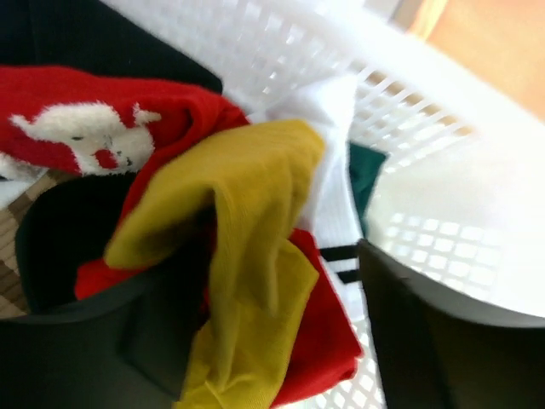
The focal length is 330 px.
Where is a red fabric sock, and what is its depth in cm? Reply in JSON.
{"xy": [72, 121], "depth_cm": 10.5}
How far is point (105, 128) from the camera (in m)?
0.108
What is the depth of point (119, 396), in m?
0.076
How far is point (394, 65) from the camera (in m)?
0.141
